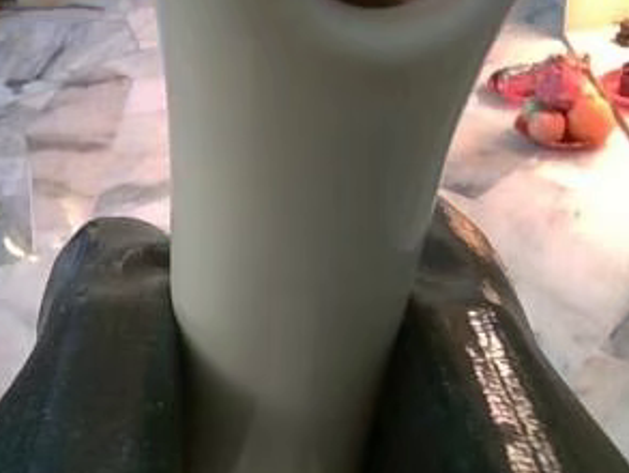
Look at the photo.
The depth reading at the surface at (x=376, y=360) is 3.0 inches.
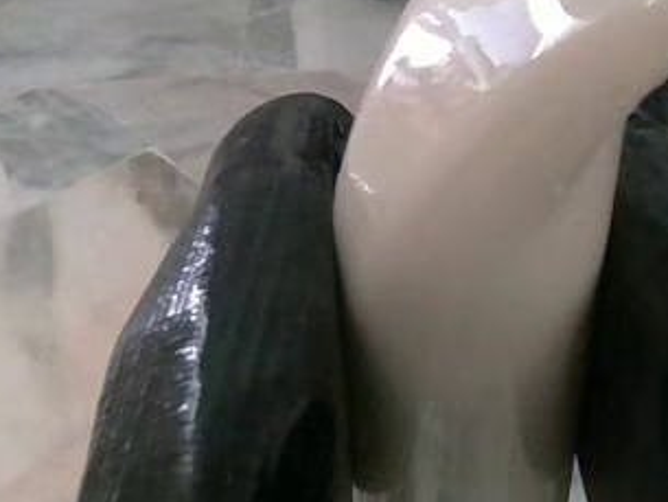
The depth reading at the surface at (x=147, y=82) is 49.3 inches.
